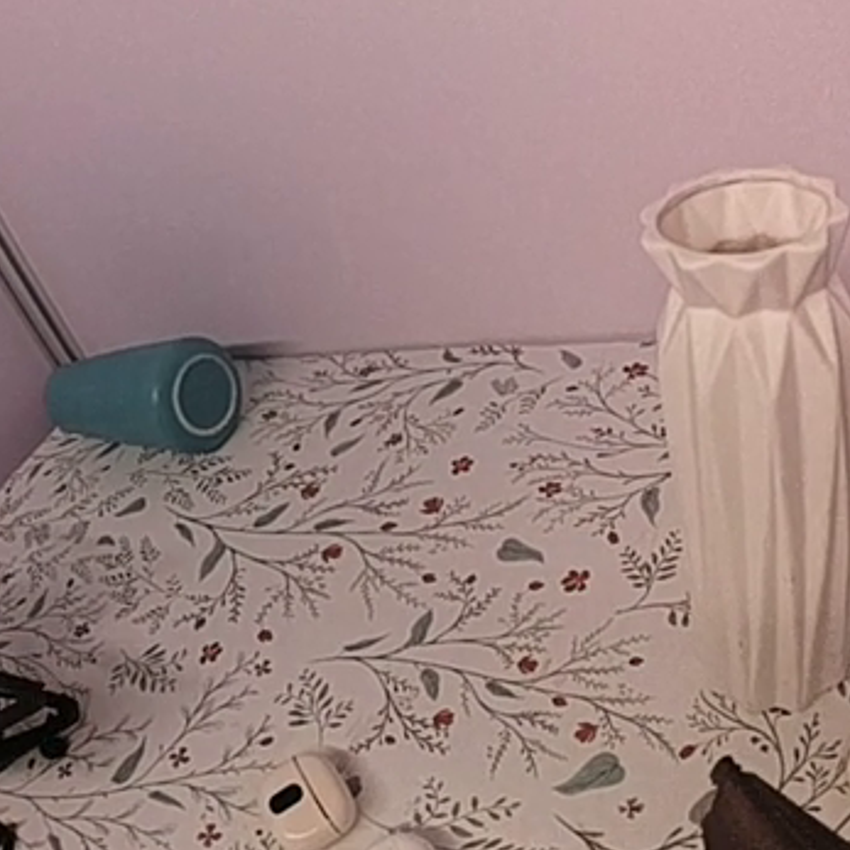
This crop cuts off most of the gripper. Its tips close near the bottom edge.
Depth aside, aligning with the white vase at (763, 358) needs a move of 13.0 centimeters to the right and 0.2 centimeters up.
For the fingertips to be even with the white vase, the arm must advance 15.8 centimeters.
